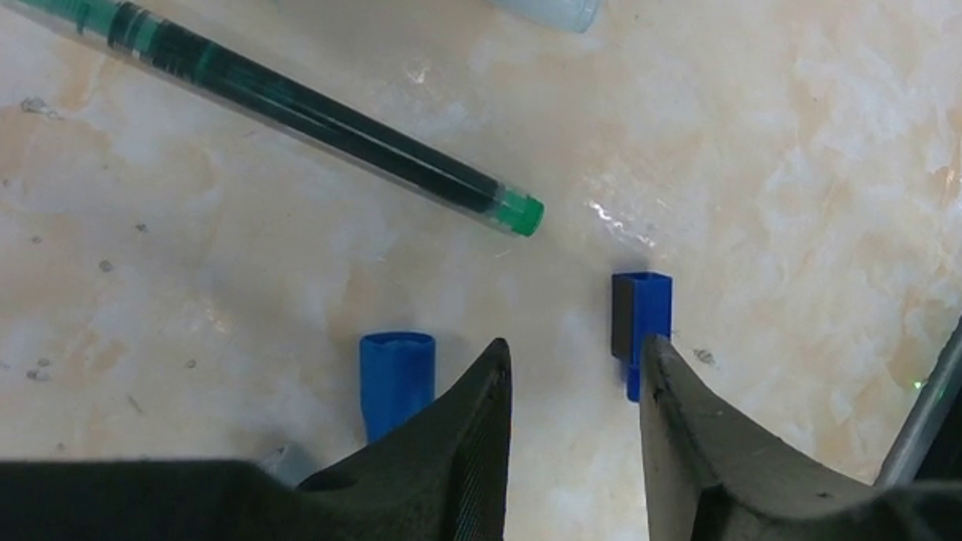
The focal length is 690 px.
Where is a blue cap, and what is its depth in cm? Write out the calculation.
Pixel: (394, 351)
Opposite edges: (361, 387), (434, 387)
Size in pixels = 434 − 361 = 73 px
True size ≈ 1.6 cm
Distance from the camera = focal length × true size ÷ size in pixels = 690 × 1.6 ÷ 73 = 15.1 cm
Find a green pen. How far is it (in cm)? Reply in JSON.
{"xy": [142, 37], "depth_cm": 12.8}
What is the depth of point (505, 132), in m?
0.17
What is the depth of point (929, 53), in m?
0.21
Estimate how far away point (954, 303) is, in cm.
23.4
